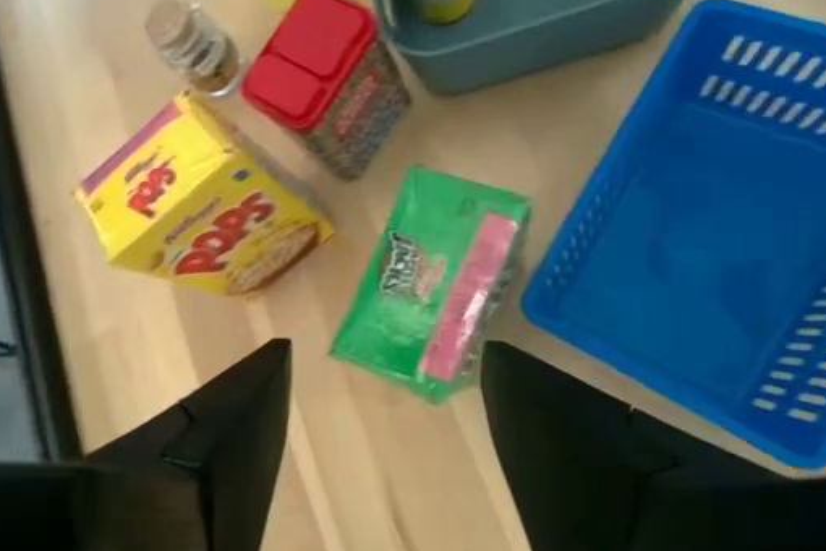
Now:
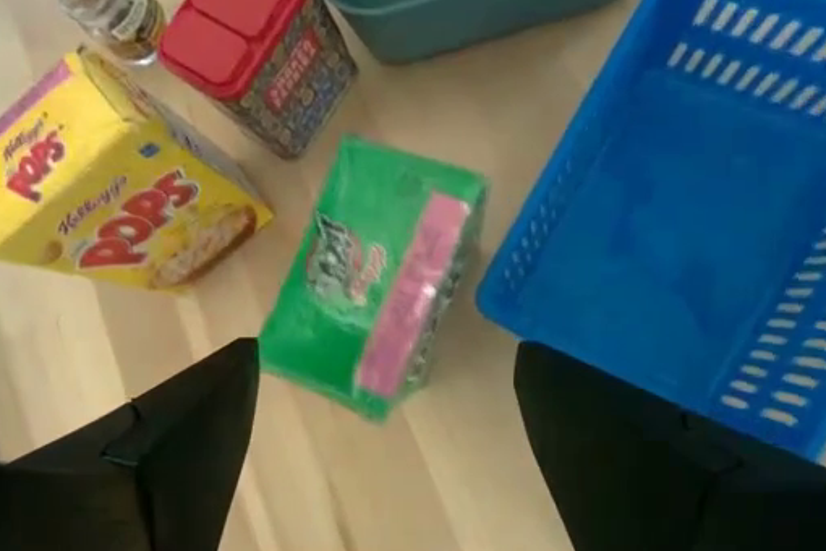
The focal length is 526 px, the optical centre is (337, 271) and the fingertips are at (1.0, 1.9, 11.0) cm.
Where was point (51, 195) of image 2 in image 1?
[162, 212]
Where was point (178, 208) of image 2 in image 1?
[258, 223]
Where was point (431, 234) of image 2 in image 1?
[485, 247]
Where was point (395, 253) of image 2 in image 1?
[454, 262]
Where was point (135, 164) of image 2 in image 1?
[228, 187]
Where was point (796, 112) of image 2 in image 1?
[822, 137]
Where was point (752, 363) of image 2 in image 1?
[780, 368]
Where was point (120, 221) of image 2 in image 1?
[210, 234]
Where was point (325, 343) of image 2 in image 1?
[395, 336]
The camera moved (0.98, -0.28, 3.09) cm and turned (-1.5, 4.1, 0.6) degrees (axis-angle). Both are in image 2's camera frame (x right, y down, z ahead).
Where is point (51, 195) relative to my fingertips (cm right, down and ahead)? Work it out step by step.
Match in image 1: (162, 212)
Lens distortion: small
Without the rotation = (162, 212) rotated by (1.5, -4.1, -0.6) degrees = (118, 198)
Parallax in x = 118 - 51 = 67 px
Pixels from centre = 118 - 337 = -219 px
Depth = (focal length * move right - pixels from centre * move ahead) / parallax = (526 * 0.98 - (-219) * 3.09) / 67 = (515.48 - (-676.71)) / 67 = 1192.19 / 67 = 17.8 cm
Right of the camera = (x - centre x) * depth / focal length = (51 - 337) * 17.8 / 526 = -9.7 cm
Down from the camera = (y - centre y) * depth / focal length = (195 - 271) * 17.8 / 526 = -2.6 cm
From the fingertips = (right, down, depth) - fingertips = (-9.7, -2.6, 17.8) - (1.0, 1.9, 11.0) = (-10.7, -4.5, 6.8) cm
Would closing now pinch that exact spot? no
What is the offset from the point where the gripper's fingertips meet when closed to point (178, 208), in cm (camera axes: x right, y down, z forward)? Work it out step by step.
Match in image 1: (258, 223)
Lens distortion: small
Without the rotation = (258, 223) rotated by (1.5, -4.1, -0.6) degrees = (218, 209)
Parallax in x = 218 - 178 = 40 px
Pixels from centre = 218 - 337 = -119 px
Depth = (focal length * move right - pixels from centre * move ahead) / parallax = (526 * 0.98 - (-119) * 3.09) / 40 = (515.48 - (-367.71)) / 40 = 883.19 / 40 = 22.1 cm
Right of the camera = (x - centre x) * depth / focal length = (178 - 337) * 22.1 / 526 = -6.7 cm
Down from the camera = (y - centre y) * depth / focal length = (208 - 271) * 22.1 / 526 = -2.6 cm
From the fingertips = (right, down, depth) - fingertips = (-6.7, -2.6, 22.1) - (1.0, 1.9, 11.0) = (-7.7, -4.5, 11.1) cm
Would closing now pinch that exact spot? no
